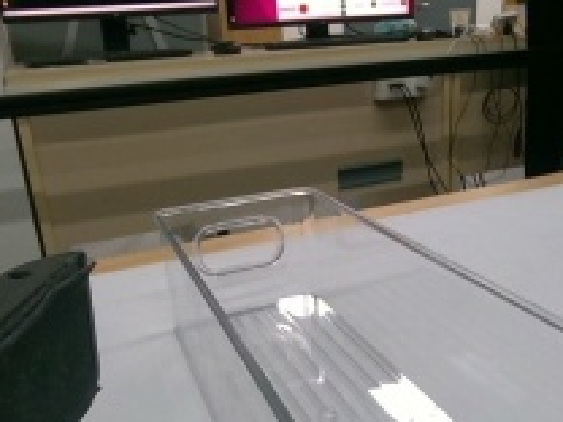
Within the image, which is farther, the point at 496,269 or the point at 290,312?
the point at 496,269

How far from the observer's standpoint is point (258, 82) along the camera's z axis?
121.8 centimetres

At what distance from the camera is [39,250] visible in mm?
1425

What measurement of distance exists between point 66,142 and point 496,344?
136.4 cm

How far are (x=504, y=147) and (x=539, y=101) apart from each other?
0.334 m

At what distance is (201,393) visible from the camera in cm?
29.6

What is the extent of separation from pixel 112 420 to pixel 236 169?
4.381 ft

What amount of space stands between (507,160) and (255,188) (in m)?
0.865

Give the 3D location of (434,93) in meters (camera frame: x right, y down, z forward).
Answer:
(0.456, -0.349, 1.745)

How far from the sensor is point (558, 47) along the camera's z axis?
147.7 centimetres

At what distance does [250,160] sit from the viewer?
160.6 centimetres

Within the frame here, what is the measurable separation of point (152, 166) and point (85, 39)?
2.194ft

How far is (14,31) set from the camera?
187.1 centimetres

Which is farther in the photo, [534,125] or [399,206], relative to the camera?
[534,125]

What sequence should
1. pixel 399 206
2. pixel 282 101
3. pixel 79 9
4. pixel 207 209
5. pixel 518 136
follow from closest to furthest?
1. pixel 207 209
2. pixel 399 206
3. pixel 282 101
4. pixel 79 9
5. pixel 518 136

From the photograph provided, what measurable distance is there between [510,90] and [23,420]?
77.78 inches

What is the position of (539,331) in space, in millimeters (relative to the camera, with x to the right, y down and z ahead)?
(86, 40, 189)

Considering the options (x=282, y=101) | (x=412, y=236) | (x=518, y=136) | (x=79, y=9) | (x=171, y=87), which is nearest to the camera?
(x=412, y=236)

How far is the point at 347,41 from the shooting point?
1.880 m

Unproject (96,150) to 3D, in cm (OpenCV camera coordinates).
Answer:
(-44.9, -14.7, 145.4)

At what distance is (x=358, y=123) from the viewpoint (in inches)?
66.32

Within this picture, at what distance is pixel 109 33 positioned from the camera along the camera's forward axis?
1.824 metres

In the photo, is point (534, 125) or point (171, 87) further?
point (534, 125)
